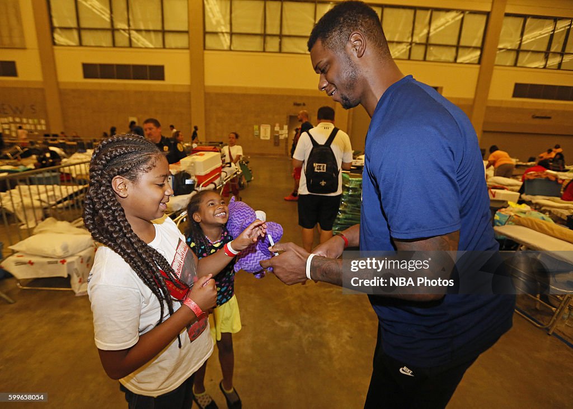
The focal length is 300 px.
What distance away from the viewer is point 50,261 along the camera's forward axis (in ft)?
11.7

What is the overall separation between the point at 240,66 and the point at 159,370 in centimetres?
1789

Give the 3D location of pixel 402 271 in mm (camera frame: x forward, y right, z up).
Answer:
(1085, 415, -239)

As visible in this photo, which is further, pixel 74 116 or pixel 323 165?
pixel 74 116

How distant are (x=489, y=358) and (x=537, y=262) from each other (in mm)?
1261

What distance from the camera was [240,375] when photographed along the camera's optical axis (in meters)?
2.61

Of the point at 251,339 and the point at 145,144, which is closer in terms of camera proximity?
the point at 145,144

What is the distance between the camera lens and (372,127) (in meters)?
1.18

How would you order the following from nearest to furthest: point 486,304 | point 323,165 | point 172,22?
point 486,304 < point 323,165 < point 172,22

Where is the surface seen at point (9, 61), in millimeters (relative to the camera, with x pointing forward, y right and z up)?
(17094, -15688, 8074)

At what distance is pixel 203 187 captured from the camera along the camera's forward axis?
4.05 metres

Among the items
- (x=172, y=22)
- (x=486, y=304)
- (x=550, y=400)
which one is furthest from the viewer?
(x=172, y=22)

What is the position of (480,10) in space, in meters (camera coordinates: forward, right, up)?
(16.45, 10.56, 10.54)

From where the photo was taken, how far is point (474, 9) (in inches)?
645

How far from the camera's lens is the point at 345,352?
2.92 m

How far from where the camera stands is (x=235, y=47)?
16.7 meters

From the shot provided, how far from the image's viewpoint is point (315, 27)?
1372 millimetres

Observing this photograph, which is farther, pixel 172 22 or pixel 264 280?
pixel 172 22

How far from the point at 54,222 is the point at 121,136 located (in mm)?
3995

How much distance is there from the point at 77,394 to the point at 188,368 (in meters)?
1.49

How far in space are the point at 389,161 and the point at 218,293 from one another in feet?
5.40

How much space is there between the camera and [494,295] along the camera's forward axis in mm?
1300

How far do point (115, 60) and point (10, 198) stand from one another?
15.1 metres
